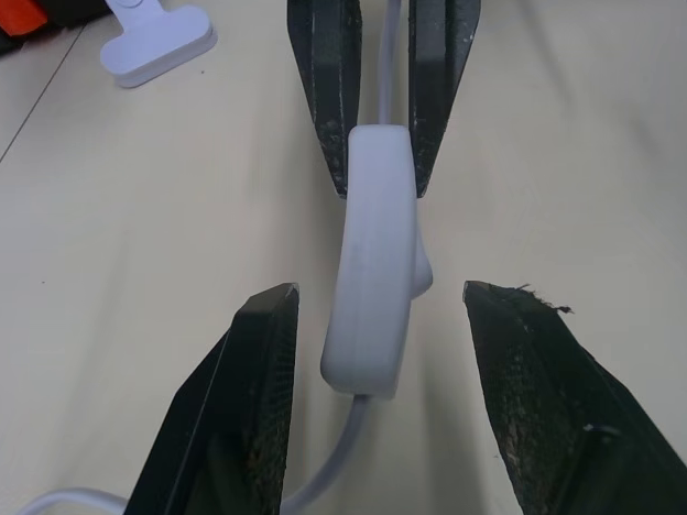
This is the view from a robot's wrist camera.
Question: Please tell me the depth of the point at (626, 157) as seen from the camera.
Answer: About 17.8 cm.

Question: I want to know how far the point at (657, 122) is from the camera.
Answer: About 18.3 cm.

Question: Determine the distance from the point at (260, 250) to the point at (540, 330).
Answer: About 13.8 cm.

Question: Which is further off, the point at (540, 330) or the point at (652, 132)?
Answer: The point at (652, 132).

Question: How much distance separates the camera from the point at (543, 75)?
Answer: About 20.8 cm.

